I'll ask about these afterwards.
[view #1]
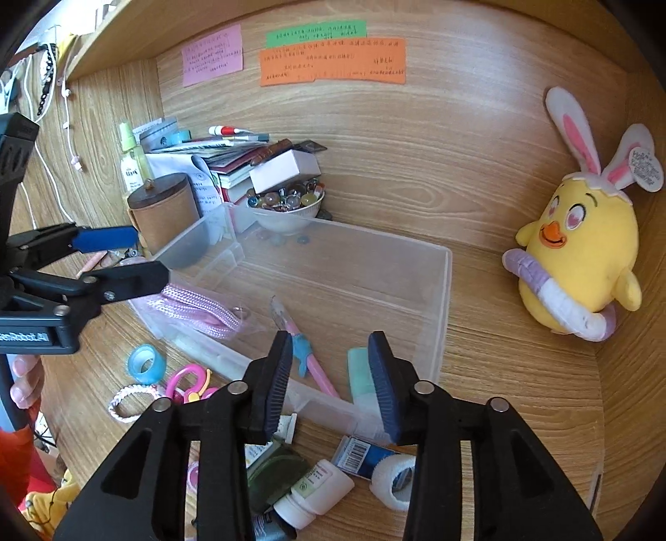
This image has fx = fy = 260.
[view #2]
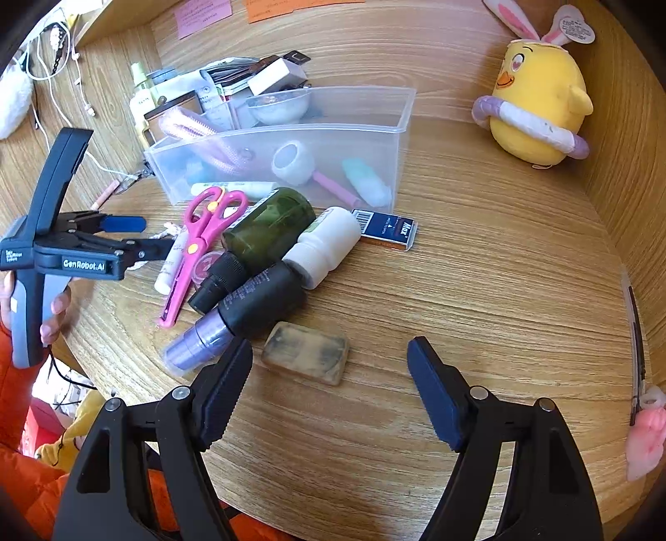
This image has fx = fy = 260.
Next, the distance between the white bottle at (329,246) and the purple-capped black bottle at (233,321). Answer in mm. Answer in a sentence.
That's roughly 66 millimetres.

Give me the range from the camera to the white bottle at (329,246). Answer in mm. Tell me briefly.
145 millimetres, roughly.

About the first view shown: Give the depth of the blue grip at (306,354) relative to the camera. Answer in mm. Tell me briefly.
Roughly 206 millimetres.

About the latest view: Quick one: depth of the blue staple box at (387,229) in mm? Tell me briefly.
Roughly 171 millimetres from the viewpoint.

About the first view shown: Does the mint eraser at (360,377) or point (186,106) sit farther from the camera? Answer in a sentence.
That would be point (186,106).

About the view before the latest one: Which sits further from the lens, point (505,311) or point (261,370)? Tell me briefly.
Farther: point (505,311)

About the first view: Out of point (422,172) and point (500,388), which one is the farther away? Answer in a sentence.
Point (422,172), it's more distant.

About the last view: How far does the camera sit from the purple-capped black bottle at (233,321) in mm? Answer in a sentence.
It's 122 millimetres away.

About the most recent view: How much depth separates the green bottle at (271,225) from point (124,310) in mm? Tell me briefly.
Around 22 millimetres, I think.

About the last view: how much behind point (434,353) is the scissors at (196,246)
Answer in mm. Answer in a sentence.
The gap is 84 millimetres.

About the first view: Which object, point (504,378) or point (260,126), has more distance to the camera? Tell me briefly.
Point (260,126).

